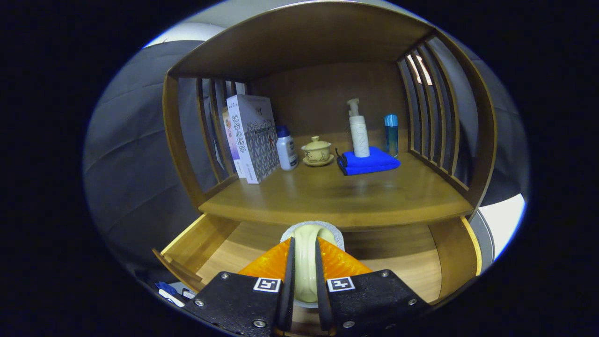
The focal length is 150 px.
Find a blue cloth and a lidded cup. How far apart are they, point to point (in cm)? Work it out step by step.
Blue cloth: pixel (370, 161), depth ~ 32.4 cm
Lidded cup: pixel (317, 151), depth ~ 37.4 cm
Difference across the image ~ 12.1 cm
Depth difference = 37.4 - 32.4 = 5.0 cm
Straight-line distance = sqrt(difference across the image**2 + depth difference**2) = sqrt(12.1**2 + 5.0**2) = 13.1 cm
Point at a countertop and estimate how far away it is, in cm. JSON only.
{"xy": [337, 196], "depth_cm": 25.2}
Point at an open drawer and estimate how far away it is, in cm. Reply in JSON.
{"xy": [224, 247], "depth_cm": 28.7}
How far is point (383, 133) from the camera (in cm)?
42.1
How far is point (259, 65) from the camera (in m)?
0.313
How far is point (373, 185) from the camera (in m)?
0.265
